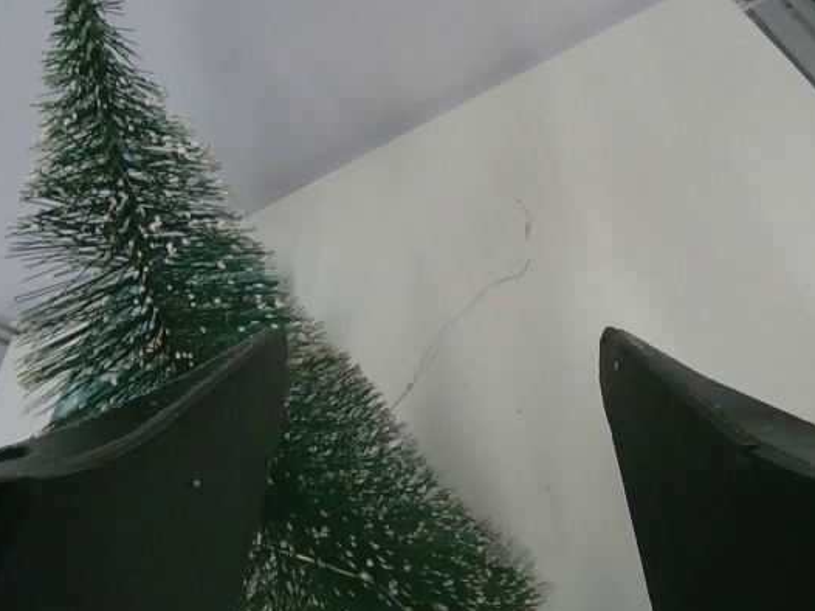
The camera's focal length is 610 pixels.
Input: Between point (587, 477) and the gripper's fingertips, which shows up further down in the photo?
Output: point (587, 477)
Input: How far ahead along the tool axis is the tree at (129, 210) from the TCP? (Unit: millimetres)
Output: approx. 30 mm
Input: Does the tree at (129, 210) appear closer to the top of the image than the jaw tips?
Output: yes
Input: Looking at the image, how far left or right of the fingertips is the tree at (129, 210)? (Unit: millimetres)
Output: left 80 mm
